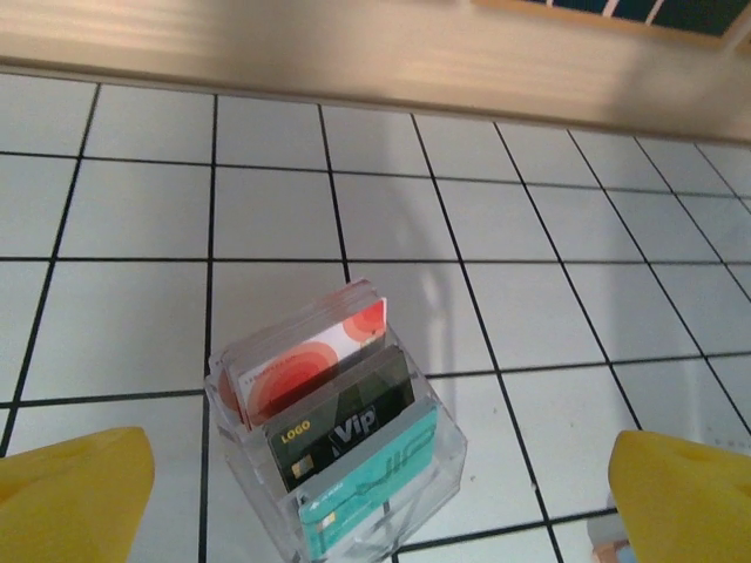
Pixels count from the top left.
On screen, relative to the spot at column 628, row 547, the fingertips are higher.
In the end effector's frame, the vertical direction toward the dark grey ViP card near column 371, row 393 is down.
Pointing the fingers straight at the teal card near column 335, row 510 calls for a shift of 2 centimetres to the left and 13 centimetres down.
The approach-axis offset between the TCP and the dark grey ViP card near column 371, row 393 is 13 centimetres.
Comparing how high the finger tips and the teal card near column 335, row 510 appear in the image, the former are higher.
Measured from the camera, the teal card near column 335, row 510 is 22 centimetres away.
